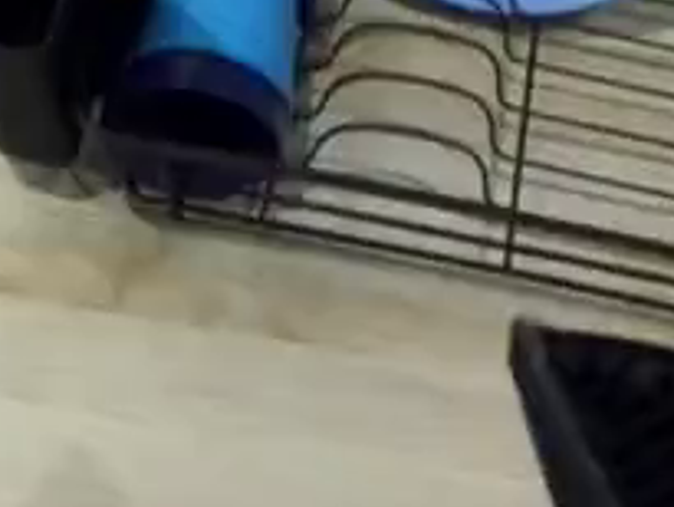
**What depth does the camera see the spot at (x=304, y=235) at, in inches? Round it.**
22 in.

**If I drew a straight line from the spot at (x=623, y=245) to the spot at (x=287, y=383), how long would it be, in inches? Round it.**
About 6 in apart.

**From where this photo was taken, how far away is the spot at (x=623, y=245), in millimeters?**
It's 528 mm away.

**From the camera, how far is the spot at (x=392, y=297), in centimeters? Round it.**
54 cm or so.

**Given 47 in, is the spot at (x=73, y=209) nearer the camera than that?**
yes

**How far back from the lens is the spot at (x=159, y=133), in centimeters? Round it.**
52 cm.

